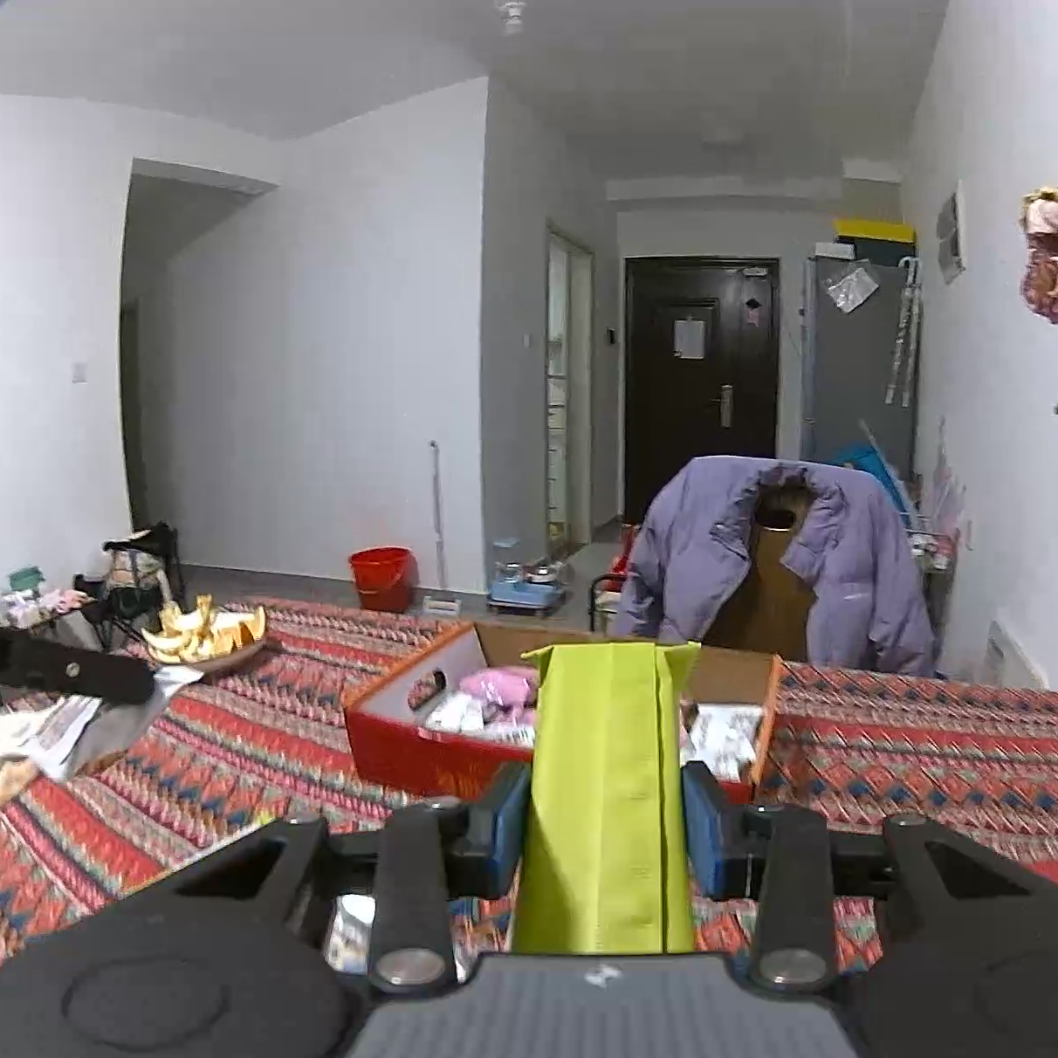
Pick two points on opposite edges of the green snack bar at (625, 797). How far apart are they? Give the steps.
Real size ≈ 2.8 cm
Endpoints: (531, 796), (681, 798)
Apparent size = √((681 − 531)² + (798 − 796)²) = 150 px
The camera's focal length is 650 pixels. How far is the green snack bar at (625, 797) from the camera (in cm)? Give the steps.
Depth = focal length × real size ÷ apparent size = 650 × 2.8 ÷ 150 = 12.1 cm
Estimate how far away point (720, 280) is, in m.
4.259
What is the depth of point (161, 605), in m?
2.080
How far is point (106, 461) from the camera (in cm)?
218.5
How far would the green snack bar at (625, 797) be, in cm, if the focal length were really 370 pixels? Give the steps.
Depth = focal length × real size ÷ apparent size = 370 × 2.8 ÷ 150 = 6.9 cm
